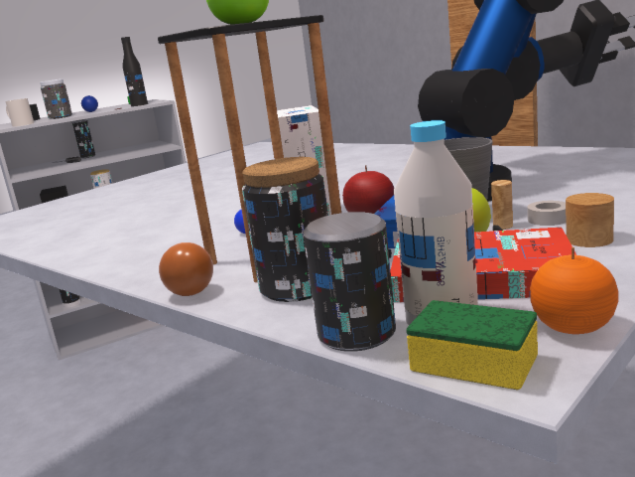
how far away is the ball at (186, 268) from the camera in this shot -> 70.2 cm
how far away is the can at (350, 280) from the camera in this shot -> 53.2 cm
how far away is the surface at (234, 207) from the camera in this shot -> 112.2 cm
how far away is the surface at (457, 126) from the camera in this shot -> 93.0 cm
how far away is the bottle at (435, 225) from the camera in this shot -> 53.7 cm
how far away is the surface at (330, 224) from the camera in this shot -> 55.7 cm
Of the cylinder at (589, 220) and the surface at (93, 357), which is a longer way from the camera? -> the surface at (93, 357)
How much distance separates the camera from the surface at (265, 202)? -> 64.4 cm
